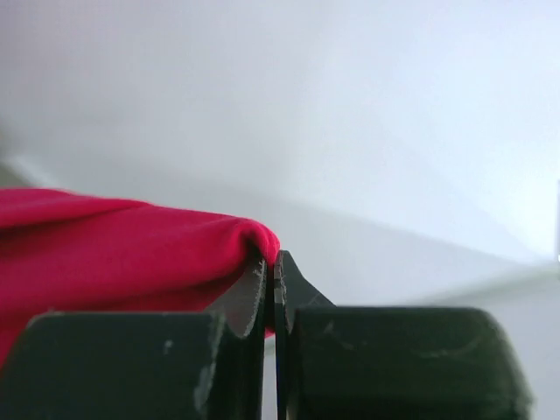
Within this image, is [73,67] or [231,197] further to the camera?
[231,197]

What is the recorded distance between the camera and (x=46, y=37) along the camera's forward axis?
482mm

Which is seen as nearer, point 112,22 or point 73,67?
point 112,22

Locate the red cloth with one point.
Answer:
[114, 253]

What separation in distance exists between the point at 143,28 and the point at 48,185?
37.6cm

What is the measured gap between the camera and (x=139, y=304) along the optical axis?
0.161 meters

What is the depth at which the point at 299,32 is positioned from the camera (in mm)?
492

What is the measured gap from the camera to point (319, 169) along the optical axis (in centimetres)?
66.2

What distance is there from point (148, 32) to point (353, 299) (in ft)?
2.665

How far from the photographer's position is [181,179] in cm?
66.6

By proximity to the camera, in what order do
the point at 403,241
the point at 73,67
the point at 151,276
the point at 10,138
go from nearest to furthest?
the point at 151,276 → the point at 73,67 → the point at 10,138 → the point at 403,241

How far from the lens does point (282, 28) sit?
1.598ft

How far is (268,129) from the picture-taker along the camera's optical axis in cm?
59.8

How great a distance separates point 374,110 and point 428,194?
0.785ft

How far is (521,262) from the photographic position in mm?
884

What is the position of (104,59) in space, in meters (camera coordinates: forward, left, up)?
(0.507, 0.263, 0.227)

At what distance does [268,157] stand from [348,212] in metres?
0.224

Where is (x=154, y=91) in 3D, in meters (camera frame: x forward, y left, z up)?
(0.543, 0.201, 0.192)
